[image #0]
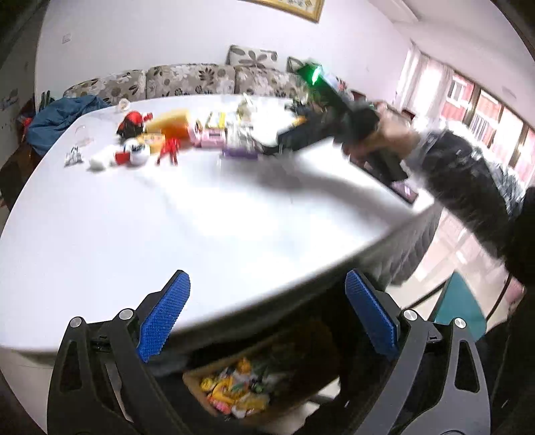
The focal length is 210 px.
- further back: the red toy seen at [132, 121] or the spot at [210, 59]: the spot at [210, 59]
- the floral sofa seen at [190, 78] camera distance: 1294mm
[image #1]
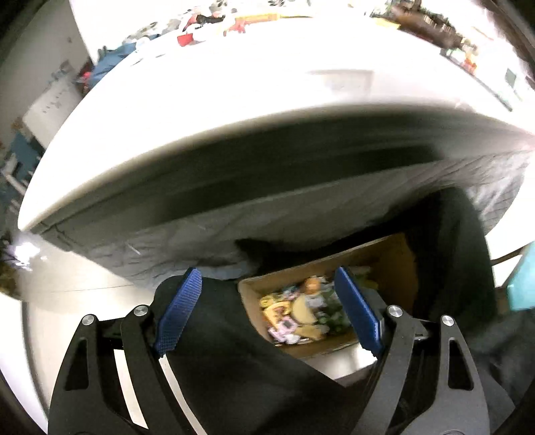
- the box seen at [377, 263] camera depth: 498mm
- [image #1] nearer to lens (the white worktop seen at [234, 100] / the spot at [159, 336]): the spot at [159, 336]
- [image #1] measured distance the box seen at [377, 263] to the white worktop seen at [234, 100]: 537mm
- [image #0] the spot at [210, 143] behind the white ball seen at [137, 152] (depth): 76mm
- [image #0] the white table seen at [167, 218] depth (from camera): 216mm
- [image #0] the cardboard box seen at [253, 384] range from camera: 481mm
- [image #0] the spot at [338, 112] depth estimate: 223mm
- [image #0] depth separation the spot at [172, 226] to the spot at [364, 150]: 46mm
